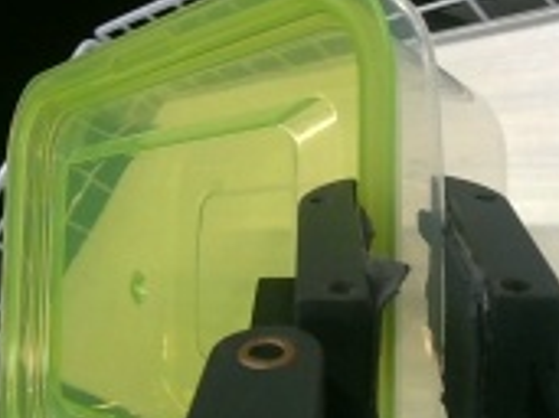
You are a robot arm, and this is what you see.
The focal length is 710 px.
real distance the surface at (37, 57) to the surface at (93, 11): 5 in
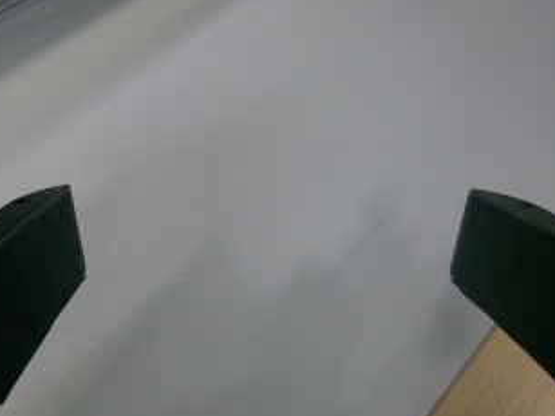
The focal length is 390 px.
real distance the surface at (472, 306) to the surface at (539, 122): 3 in
